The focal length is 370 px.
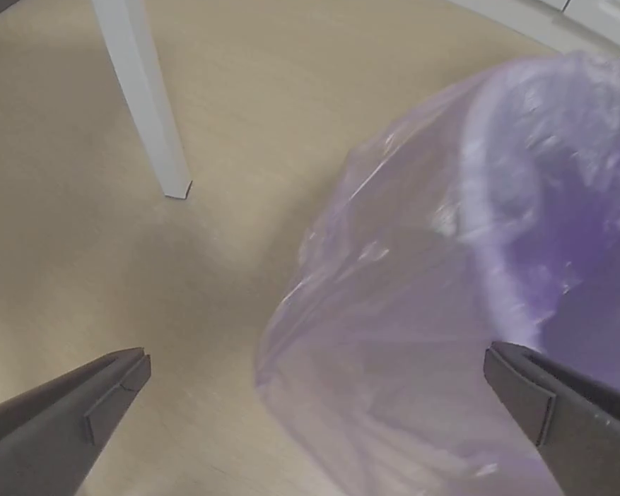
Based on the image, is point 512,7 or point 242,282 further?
point 512,7

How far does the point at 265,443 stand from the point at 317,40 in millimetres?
538

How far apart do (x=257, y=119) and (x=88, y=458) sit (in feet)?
1.371

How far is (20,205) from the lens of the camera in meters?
0.352

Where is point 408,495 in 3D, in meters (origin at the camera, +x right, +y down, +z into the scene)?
(0.079, 0.207, 0.276)

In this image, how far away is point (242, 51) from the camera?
488mm

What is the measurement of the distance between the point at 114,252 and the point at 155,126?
145 millimetres

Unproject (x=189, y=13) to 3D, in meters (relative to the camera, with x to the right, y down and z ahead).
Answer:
(-0.208, -0.390, 0.522)

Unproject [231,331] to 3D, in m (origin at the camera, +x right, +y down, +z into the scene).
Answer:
(-0.070, 0.076, 0.332)

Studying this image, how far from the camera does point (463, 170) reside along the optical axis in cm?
12.2

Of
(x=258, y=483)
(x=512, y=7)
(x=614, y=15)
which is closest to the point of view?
(x=258, y=483)

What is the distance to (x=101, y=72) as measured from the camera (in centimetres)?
44.8

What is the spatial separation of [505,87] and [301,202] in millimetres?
266

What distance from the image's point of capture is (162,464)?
27.9 centimetres

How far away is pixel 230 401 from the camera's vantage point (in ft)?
1.009

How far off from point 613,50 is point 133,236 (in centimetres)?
87.2

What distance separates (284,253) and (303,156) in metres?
0.123

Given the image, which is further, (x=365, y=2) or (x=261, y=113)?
(x=365, y=2)

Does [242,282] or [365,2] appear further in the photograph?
[365,2]

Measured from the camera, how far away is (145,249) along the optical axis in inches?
13.89

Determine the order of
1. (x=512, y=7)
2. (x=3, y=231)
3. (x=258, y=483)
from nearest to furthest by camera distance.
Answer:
(x=258, y=483)
(x=3, y=231)
(x=512, y=7)

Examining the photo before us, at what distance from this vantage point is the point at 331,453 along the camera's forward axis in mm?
295

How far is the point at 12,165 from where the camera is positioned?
1.216 ft
